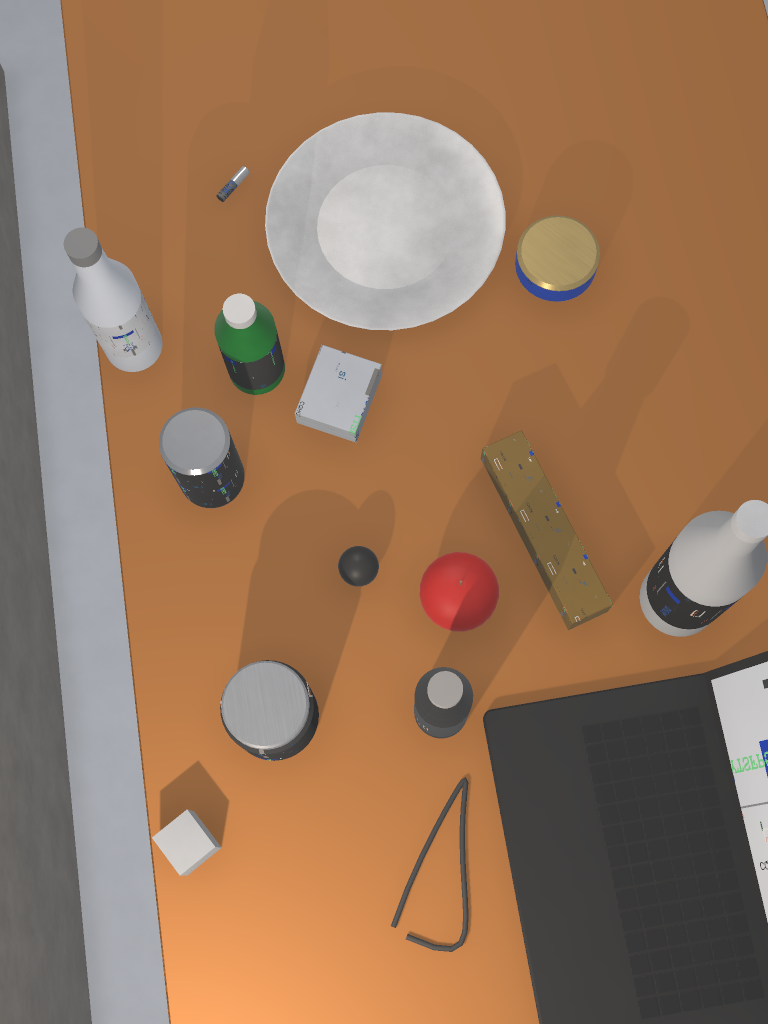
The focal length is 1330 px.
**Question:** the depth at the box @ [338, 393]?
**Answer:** 1.33 m.

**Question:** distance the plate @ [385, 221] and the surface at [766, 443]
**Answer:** 0.46 m.

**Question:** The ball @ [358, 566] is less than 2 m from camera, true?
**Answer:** Yep.

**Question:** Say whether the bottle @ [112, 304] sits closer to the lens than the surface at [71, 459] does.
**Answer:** Yep.

